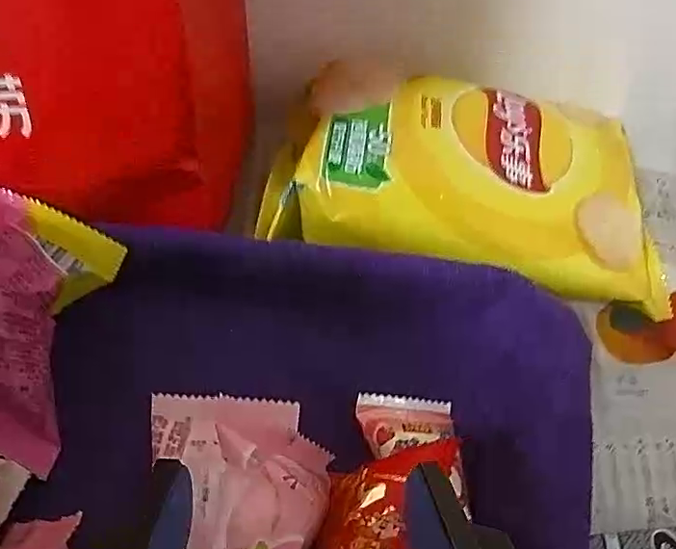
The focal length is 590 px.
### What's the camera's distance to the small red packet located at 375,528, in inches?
5.6

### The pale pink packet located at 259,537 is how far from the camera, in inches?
5.3

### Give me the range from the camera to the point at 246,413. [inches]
7.6

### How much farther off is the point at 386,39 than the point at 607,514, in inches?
3.7

